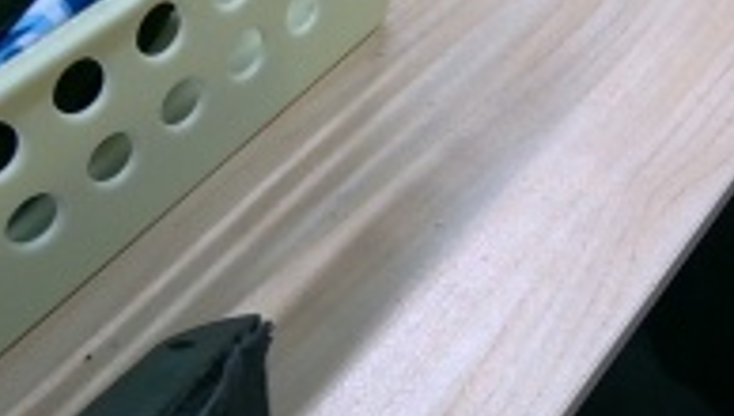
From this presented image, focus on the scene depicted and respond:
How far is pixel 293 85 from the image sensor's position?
6.70 inches

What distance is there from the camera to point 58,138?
5.00 inches

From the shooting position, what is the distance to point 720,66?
182 mm

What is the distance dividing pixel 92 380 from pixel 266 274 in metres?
0.03

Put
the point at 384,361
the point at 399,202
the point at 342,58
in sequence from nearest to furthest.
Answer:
the point at 384,361, the point at 399,202, the point at 342,58

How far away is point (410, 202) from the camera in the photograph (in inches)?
6.34

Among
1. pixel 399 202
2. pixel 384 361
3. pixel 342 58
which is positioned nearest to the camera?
pixel 384 361

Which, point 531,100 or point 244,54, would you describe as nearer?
point 244,54

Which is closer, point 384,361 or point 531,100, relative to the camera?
point 384,361

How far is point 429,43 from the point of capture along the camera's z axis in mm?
187

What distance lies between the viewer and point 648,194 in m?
0.16

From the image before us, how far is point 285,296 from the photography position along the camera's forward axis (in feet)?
0.49

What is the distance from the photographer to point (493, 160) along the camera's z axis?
167 millimetres

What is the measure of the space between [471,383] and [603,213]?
1.80 inches

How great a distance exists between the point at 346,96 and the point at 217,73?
3.6 centimetres

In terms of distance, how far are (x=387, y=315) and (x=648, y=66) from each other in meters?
0.09

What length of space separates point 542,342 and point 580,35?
0.264 ft

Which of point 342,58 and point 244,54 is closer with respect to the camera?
point 244,54

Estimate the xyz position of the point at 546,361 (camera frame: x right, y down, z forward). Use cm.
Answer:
(3.1, 2.7, 13.9)

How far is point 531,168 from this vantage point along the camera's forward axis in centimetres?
16.5

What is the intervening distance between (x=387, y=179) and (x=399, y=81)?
27mm

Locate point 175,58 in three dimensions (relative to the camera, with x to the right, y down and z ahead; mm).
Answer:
(-29, -23, 138)

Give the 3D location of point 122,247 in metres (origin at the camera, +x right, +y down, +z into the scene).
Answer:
(-0.042, 0.007, 0.153)
